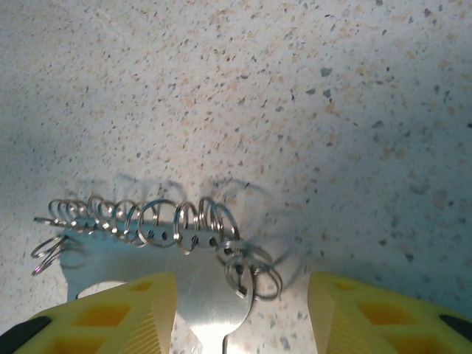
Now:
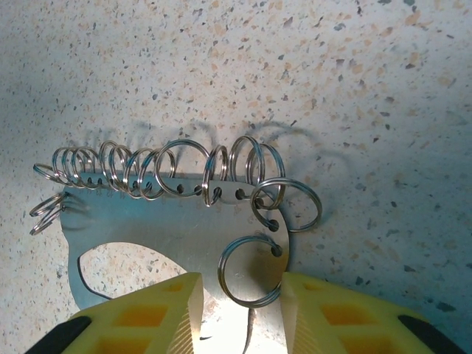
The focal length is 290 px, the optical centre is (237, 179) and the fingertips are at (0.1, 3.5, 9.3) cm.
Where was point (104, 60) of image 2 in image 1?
[95, 120]
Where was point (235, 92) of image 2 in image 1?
[202, 156]
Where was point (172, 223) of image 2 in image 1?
[156, 265]
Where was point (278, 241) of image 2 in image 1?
[244, 284]
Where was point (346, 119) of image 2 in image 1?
[286, 184]
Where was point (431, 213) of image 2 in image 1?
[348, 261]
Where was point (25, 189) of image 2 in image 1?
[25, 231]
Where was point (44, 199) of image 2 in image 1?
[43, 241]
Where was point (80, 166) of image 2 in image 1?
[75, 214]
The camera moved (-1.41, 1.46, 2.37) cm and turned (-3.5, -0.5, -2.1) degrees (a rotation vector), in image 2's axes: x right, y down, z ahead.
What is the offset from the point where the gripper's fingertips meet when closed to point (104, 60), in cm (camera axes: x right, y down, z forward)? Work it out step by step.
Same point in image 1: (95, 120)
Lens distortion: small
Corrected for the turn = (95, 120) rotated by (3.5, 0.5, 2.1) degrees = (99, 96)
Shift in y = 96 − 60 = 36 px
Pixels from centre = 96 − 179 = -83 px
Depth = (focal length × move down − pixels from centre × move ahead) / shift = (290 × 1.46 − (-83) × 2.37) / 36 = (423.4 − (-196.71)) / 36 = 620.11 / 36 = 17.2 cm
Right of the camera ≈ -8.0 cm
Down from the camera ≈ -7.2 cm
Offset = (right, down, depth) − fingertips = (-8.0, -7.2, 17.2) − (0.1, 3.5, 9.3) = (-8.1, -10.7, 7.9) cm
Between the fingers? no
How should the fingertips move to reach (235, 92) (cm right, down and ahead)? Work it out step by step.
Same point in image 1: (202, 156)
Lens distortion: small
Corrected for the turn = (202, 156) rotated by (3.5, 0.5, 2.1) degrees = (206, 137)
Shift in y = 137 − 92 = 45 px
Pixels from centre = 137 − 179 = -42 px
Depth = (focal length × move down − pixels from centre × move ahead) / shift = (290 × 1.46 − (-42) × 2.37) / 45 = (423.4 − (-99.54)) / 45 = 522.94 / 45 = 11.6 cm
Right of the camera = (x − centre x) × depth / focal length = (235 − 237) × 11.6 / 290 = -0.1 cm
Down from the camera = (y − centre y) × depth / focal length = (92 − 179) × 11.6 / 290 = -3.5 cm
Offset = (right, down, depth) − fingertips = (-0.1, -3.5, 11.6) − (0.1, 3.5, 9.3) = (-0.2, -7.0, 2.3) cm
Between the fingers? no
